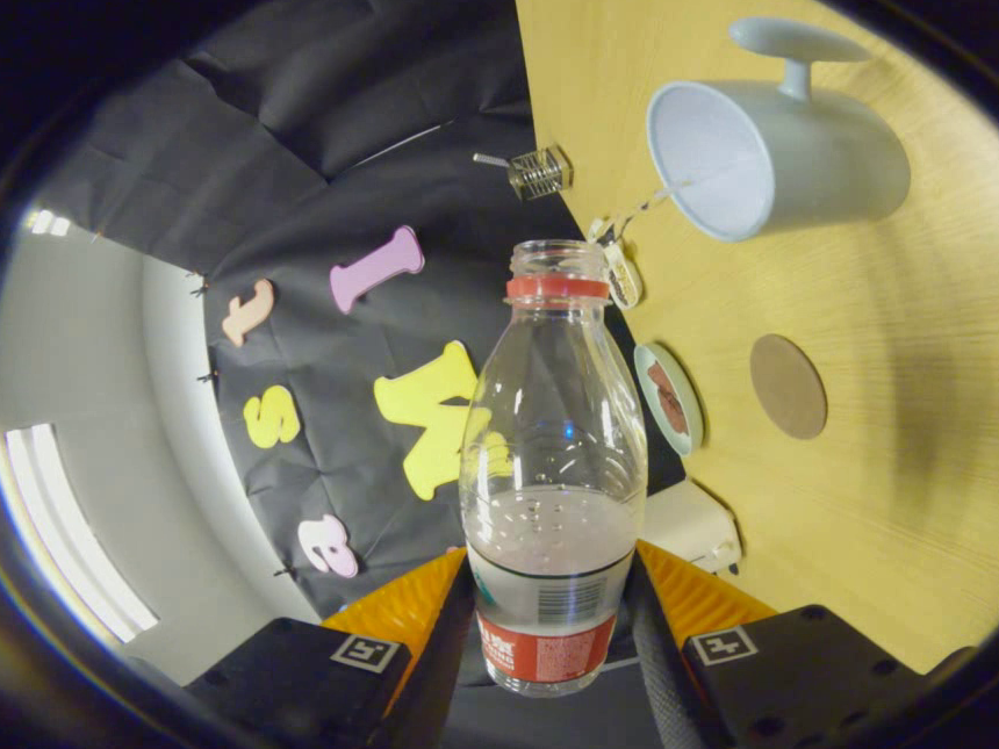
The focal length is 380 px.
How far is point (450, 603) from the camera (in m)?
0.097
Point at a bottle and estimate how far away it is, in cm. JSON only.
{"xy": [557, 437], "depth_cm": 9.9}
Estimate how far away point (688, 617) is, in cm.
8.0
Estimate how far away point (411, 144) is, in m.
0.813
